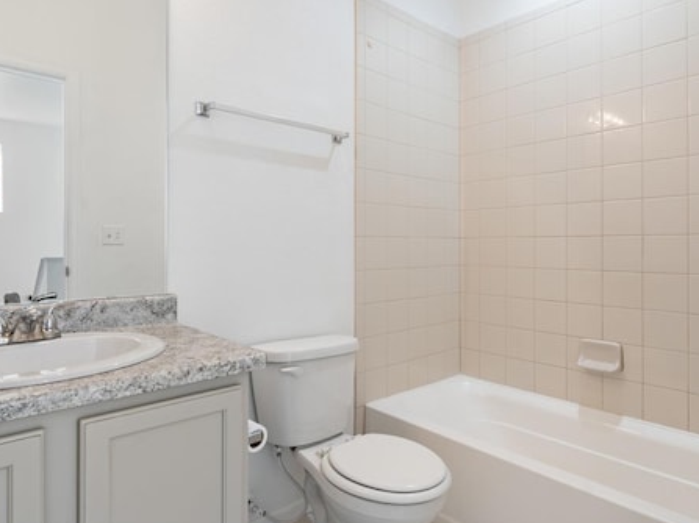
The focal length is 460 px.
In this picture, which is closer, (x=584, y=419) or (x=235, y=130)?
(x=235, y=130)

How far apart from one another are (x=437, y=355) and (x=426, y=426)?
1.90 ft

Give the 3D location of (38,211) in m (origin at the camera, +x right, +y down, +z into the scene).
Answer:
(-0.87, -0.14, 1.27)

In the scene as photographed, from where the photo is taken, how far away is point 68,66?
1.30 m

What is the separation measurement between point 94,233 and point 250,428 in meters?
0.75

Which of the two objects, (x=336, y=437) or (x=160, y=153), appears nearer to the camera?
(x=160, y=153)

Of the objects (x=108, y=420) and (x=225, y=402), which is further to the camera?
(x=225, y=402)

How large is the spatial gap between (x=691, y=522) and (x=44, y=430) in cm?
162

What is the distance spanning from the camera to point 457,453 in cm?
177

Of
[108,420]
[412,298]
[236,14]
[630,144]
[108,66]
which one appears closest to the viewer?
[108,420]

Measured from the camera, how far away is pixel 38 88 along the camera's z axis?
4.13ft

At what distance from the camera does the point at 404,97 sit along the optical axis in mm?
2247

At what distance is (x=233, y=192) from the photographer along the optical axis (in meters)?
1.65

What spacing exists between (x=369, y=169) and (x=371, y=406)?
108 cm

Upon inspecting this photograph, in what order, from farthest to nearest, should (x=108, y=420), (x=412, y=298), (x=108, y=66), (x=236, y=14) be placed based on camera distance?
1. (x=412, y=298)
2. (x=236, y=14)
3. (x=108, y=66)
4. (x=108, y=420)

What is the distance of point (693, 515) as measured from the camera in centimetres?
166

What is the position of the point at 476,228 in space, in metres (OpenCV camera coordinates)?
(0.68, -0.18, 2.49)

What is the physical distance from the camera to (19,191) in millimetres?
1239

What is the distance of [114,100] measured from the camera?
4.55ft

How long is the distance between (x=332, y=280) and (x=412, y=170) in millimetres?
727

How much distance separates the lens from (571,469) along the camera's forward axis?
6.50ft

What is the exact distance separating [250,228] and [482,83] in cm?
154

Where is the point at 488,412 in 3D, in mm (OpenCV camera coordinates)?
(697, 762, 2337)
